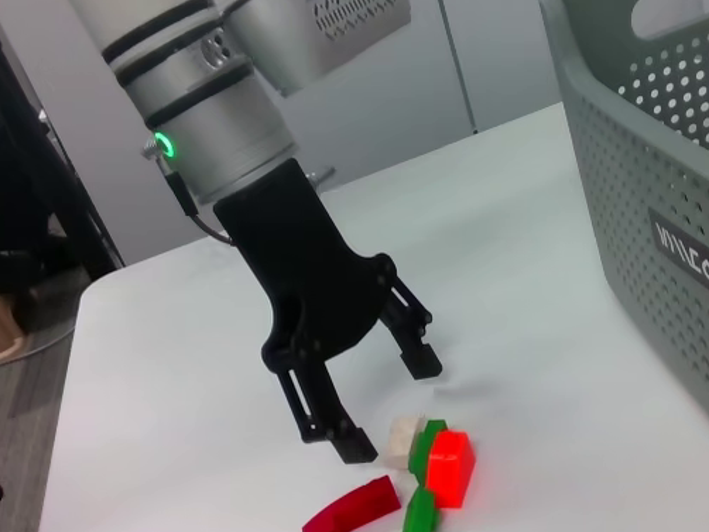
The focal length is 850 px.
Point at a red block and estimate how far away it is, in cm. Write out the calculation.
Location: (449, 467)
Edge pixels: (442, 507), (457, 432)
Apparent size = √((457 − 442)² + (507 − 432)²) = 76 px
Physical size ≈ 3.5 cm
Depth = focal length × physical size ÷ apparent size = 850 × 3.5 ÷ 76 = 39.1 cm
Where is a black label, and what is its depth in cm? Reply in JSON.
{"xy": [675, 243], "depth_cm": 35.8}
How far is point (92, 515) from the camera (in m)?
0.48
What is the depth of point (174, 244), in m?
0.95
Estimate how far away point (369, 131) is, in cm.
89.7
